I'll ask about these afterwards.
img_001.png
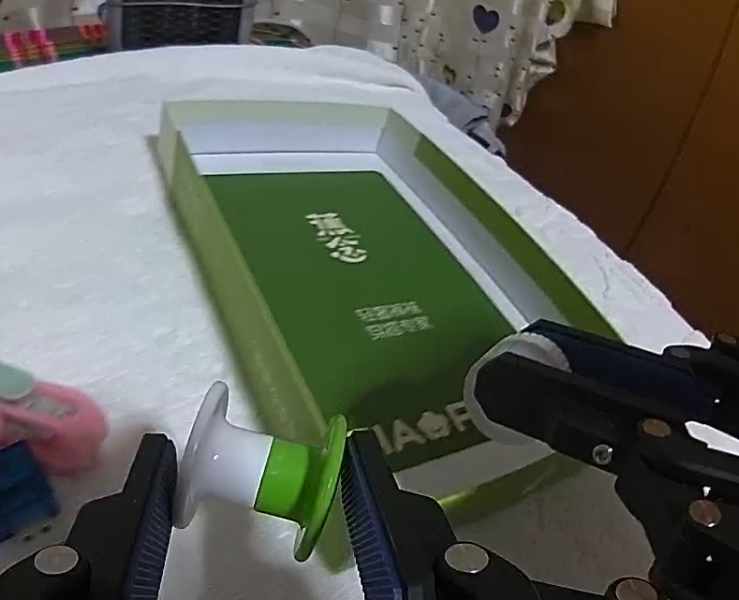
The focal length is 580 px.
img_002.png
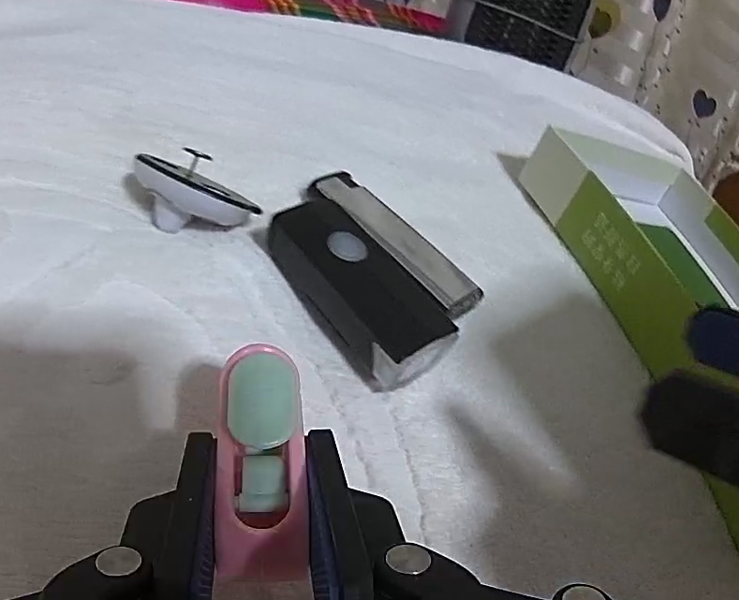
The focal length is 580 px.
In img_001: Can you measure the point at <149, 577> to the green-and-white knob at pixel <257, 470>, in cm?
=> Somewhere around 3.3 cm.
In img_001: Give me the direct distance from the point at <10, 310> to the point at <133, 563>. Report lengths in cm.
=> I get 16.7 cm.
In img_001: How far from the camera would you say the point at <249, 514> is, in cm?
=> 16.9 cm or so.
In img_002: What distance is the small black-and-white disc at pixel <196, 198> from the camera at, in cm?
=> Depth: 17.3 cm.
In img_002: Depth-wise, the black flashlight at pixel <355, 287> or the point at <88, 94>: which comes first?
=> Going with the black flashlight at pixel <355, 287>.
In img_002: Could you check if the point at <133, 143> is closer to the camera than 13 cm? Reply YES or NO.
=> NO
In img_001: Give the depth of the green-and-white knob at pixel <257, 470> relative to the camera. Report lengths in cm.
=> The depth is 10.7 cm.
